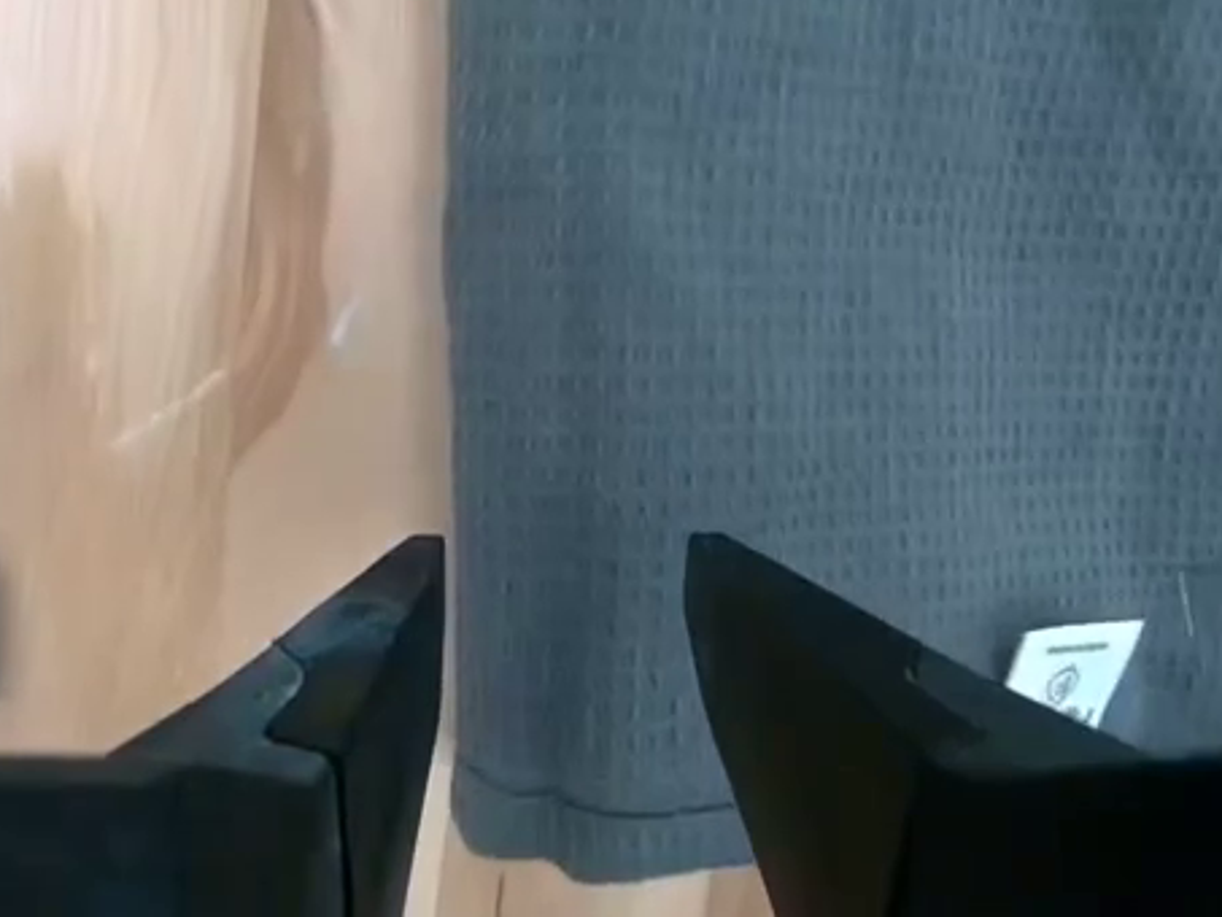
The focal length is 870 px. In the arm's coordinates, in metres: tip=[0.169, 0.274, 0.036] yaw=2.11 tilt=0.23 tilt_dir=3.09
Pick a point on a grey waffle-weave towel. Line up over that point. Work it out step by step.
Grey waffle-weave towel: pixel (905, 244)
Where the gripper would land: (540, 526)
Gap right in the image ≈ 0.062 m
Gap up in the image ≈ 0.042 m
Image right, in the arm's axes = (cos(yaw), sin(yaw)) = (cos(2.11), sin(2.11)) = (-0.513, 0.858)
Image up, in the arm's axes = (-sin(yaw), cos(yaw)) = (-0.858, -0.513)
Move = gap right · image right + gap up · image up = 0.062 · (-0.513, 0.858) + 0.042 · (-0.858, -0.513) = (-0.068, 0.032) m
New position = tip + move = (0.169, 0.274) + (-0.068, 0.032) = (0.101, 0.306) m
Distance to move = √((-0.068)² + 0.032²) = 0.075 m
Lined up to begin with (within 0.02 m)? 0.075 ≥ 0.02, so no
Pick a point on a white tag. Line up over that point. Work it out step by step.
White tag: pixel (1072, 659)
Where the gripper would land: (540, 526)
Gap right in the image ≈ 0.094 m
Gap up in the image ≈ -0.027 m
Image right, in the arm's axes = (cos(yaw), sin(yaw)) = (cos(2.11), sin(2.11)) = (-0.513, 0.858)
Image up, in the arm's axes = (-sin(yaw), cos(yaw)) = (-0.858, -0.513)
Move = gap right · image right + gap up · image up = 0.094 · (-0.513, 0.858) + (-0.027) · (-0.858, -0.513) = (-0.025, 0.095) m
New position = tip + move = (0.169, 0.274) + (-0.025, 0.095) = (0.144, 0.369) m
Distance to move = √((-0.025)² + 0.095²) = 0.098 m
Lined up to begin with (within 0.02 m)? 0.098 ≥ 0.02, so no
